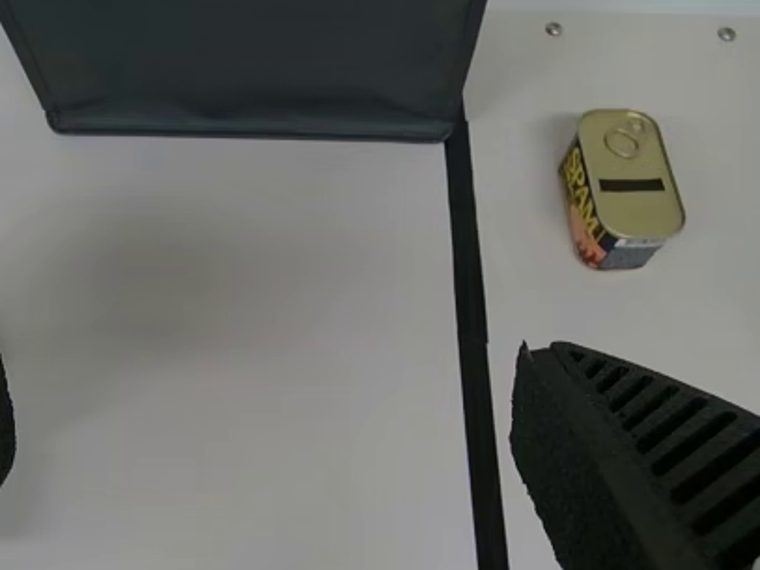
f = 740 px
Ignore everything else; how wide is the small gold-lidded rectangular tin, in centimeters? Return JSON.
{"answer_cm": 6.6}
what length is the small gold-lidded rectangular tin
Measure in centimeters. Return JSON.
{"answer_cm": 10.7}
